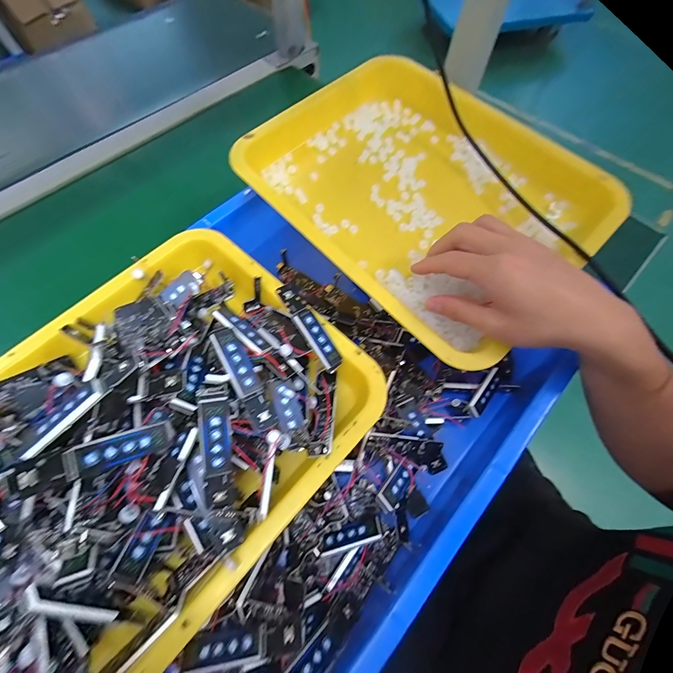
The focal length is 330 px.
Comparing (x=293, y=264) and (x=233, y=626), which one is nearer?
(x=233, y=626)

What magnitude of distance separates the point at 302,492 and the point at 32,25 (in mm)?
2886

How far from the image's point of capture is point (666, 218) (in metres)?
1.62

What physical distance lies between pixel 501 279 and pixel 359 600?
26.3 centimetres

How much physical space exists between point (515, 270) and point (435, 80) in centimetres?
25.4

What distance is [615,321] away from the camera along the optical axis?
234mm

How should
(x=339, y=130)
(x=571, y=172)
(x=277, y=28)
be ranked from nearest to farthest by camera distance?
1. (x=571, y=172)
2. (x=339, y=130)
3. (x=277, y=28)

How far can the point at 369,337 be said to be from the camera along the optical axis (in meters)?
0.35

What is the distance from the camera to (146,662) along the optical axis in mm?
203

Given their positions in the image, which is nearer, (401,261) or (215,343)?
(215,343)

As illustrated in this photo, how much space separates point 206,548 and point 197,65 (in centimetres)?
93.5

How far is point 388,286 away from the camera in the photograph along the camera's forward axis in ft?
1.04

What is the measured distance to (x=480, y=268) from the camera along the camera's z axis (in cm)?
25.0

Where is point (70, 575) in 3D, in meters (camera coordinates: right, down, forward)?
(-0.148, 0.133, 0.186)

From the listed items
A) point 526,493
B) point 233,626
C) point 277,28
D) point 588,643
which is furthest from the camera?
point 277,28

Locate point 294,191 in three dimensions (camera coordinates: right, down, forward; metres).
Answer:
(-0.044, -0.154, 0.356)

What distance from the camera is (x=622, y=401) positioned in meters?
0.27

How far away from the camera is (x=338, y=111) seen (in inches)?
15.70

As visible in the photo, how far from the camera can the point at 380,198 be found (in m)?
0.35

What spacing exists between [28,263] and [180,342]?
1.698 ft

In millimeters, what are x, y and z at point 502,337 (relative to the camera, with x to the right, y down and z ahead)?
(127, 1, 255)

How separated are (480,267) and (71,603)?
33.2cm

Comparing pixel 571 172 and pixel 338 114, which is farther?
pixel 338 114
